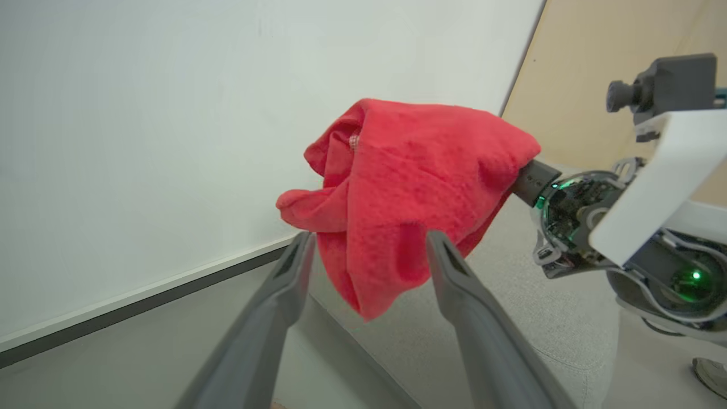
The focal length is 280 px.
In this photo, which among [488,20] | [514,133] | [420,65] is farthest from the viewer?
[488,20]

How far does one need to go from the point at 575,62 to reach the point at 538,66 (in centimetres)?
15.1

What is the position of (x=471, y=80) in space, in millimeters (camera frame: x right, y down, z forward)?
(475, -598, 1216)

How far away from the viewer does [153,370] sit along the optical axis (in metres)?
0.548

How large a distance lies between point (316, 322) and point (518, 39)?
1613mm

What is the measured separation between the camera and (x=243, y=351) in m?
0.063

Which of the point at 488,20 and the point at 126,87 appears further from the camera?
the point at 488,20

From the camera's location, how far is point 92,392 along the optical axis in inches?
19.19

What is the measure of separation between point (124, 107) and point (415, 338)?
0.602 metres

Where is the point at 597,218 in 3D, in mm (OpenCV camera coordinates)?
(123, 2, 142)

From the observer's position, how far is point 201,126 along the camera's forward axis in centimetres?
54.6

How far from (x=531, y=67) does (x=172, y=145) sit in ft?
4.950

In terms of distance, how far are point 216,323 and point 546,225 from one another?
733mm

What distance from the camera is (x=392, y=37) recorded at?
79.0 centimetres

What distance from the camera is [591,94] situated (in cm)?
115.3

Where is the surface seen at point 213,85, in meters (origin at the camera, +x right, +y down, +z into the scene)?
(-0.290, -0.251, 0.528)

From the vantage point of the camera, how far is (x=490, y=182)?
7.03 inches

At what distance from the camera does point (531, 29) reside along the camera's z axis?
4.521ft

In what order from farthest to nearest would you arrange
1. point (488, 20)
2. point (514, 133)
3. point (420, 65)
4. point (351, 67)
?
point (488, 20) → point (420, 65) → point (351, 67) → point (514, 133)

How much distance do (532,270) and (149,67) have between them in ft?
2.360

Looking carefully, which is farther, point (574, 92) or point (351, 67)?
point (574, 92)

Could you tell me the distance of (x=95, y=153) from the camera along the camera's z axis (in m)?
0.444

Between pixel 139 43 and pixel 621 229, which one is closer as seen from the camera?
pixel 621 229
